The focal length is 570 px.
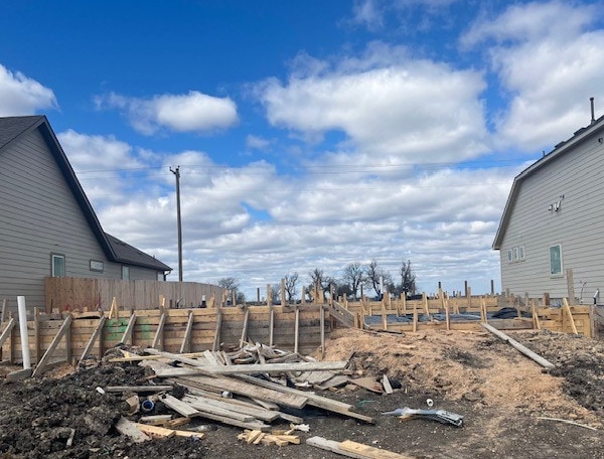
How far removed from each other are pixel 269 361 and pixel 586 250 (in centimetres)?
1189

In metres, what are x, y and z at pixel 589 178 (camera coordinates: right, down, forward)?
(8.96, -1.59, 17.67)

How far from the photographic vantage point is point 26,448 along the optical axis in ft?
21.9

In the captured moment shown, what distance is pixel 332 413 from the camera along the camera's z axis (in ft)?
27.6

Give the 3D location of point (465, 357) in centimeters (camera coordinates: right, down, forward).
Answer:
(311, 244, 1079)

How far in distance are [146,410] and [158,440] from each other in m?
1.34

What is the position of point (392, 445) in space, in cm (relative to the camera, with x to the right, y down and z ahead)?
(109, 262, 689)

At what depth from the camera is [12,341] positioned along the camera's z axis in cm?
1365

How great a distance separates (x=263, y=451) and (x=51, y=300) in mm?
14470

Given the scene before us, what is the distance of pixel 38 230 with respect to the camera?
19.0 metres

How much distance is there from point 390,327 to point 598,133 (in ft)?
29.4

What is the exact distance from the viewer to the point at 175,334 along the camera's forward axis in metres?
13.5

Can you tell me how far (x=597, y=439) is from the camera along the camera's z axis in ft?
23.0

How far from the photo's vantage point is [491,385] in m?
9.52

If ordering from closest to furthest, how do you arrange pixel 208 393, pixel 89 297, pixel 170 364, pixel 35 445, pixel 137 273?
pixel 35 445
pixel 208 393
pixel 170 364
pixel 89 297
pixel 137 273

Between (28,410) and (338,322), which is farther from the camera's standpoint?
(338,322)

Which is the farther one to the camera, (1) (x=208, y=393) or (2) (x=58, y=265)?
(2) (x=58, y=265)

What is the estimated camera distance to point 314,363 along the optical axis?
32.4 ft

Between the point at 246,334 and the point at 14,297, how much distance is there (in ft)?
27.4

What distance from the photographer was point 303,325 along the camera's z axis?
13.4 metres

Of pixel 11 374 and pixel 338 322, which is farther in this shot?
pixel 338 322

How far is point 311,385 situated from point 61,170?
48.3ft

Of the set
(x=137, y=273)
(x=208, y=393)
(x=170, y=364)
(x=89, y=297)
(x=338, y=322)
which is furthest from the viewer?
(x=137, y=273)
